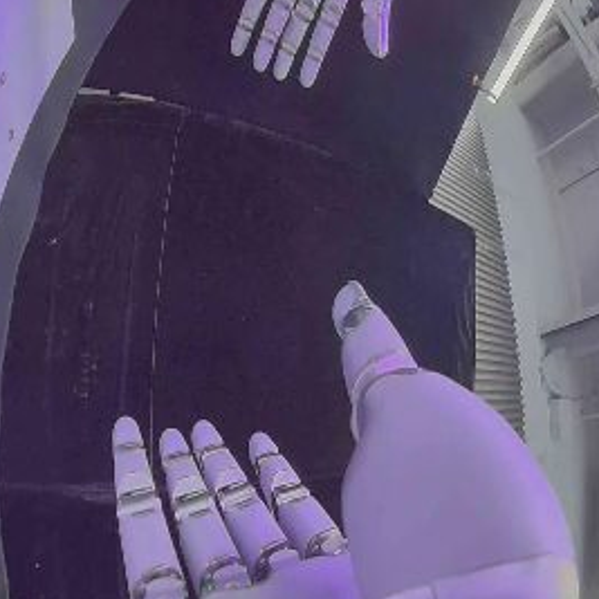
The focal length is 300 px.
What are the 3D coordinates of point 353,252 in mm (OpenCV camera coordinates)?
(156, -113, 884)

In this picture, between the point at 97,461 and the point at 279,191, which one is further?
the point at 279,191

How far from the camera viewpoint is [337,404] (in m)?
0.790

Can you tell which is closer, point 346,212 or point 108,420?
point 108,420

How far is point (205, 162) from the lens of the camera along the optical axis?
0.804 metres

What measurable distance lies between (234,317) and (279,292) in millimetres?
127

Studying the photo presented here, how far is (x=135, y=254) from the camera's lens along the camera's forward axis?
2.357 ft

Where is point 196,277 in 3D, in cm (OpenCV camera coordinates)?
(-25.9, -5.0, 75.3)

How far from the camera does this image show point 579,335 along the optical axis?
126.8 centimetres

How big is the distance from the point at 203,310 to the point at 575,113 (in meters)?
2.937

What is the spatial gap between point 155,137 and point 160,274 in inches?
12.70

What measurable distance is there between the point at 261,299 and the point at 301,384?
20.6 centimetres

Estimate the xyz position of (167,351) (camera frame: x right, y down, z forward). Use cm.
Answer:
(-32.3, 8.9, 70.4)

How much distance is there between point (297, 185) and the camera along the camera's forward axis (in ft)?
2.838

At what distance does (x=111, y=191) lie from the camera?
2.375 feet

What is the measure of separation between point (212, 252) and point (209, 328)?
6.12 inches

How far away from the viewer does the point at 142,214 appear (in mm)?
743

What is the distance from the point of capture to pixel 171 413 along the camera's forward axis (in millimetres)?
685

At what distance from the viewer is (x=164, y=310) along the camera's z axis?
0.717m

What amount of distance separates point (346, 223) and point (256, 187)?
27.1cm
